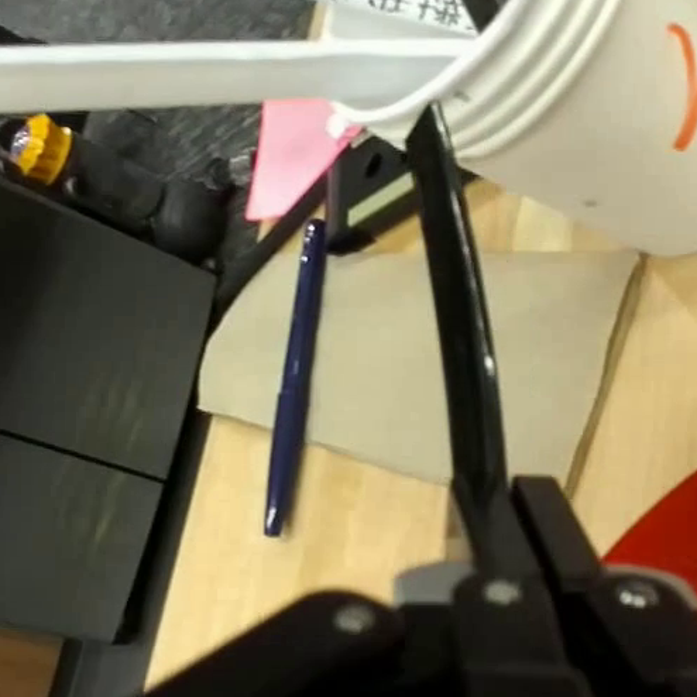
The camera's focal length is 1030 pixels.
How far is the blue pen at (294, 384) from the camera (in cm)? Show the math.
Actual span ≈ 14.1 cm
Edges: (276, 535), (315, 219)
Span in pixels = √((315 - 276)² + (535 - 219)²) = 318 px
Depth = focal length × actual span / span in pixels = 1030 × 14.1 / 318 = 45.7 cm
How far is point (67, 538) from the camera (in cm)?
241.9
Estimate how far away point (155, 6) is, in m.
3.298
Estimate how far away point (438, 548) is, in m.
0.342
